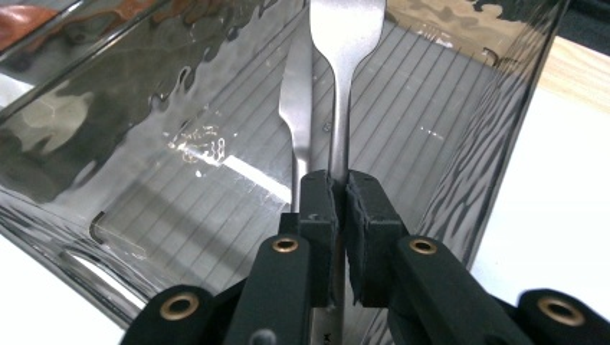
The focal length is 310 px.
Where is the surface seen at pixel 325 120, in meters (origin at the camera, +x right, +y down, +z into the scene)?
(0.013, -0.033, 0.198)

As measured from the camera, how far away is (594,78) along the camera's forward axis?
23.9cm

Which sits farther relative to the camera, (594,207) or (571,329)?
(594,207)

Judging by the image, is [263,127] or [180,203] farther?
[263,127]

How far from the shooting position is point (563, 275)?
164 mm

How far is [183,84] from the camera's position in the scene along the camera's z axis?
0.559 feet

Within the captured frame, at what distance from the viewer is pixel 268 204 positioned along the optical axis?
6.80 inches

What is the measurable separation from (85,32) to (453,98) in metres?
0.211

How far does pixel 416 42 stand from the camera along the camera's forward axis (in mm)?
232

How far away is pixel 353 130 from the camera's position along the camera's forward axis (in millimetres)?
196

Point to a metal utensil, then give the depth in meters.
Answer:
(344,43), 0.110 meters

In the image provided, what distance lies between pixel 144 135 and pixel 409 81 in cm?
17.1

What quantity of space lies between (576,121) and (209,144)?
0.239 meters

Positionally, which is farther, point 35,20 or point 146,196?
point 35,20

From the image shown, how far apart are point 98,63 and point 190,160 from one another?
72 millimetres

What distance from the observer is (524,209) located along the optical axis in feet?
0.589

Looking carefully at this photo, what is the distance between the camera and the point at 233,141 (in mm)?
189

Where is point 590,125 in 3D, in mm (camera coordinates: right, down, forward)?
(190, -31, 206)
